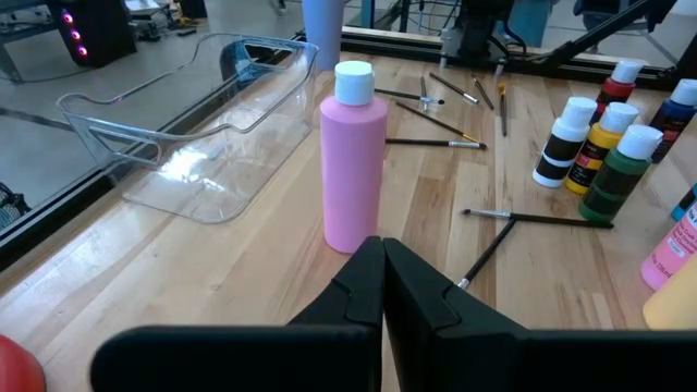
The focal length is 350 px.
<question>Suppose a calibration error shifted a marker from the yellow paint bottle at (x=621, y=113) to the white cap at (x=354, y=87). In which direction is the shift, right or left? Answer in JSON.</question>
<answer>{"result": "left"}</answer>
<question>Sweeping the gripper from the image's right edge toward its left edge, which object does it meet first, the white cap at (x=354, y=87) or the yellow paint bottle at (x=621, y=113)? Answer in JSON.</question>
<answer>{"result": "the yellow paint bottle"}</answer>
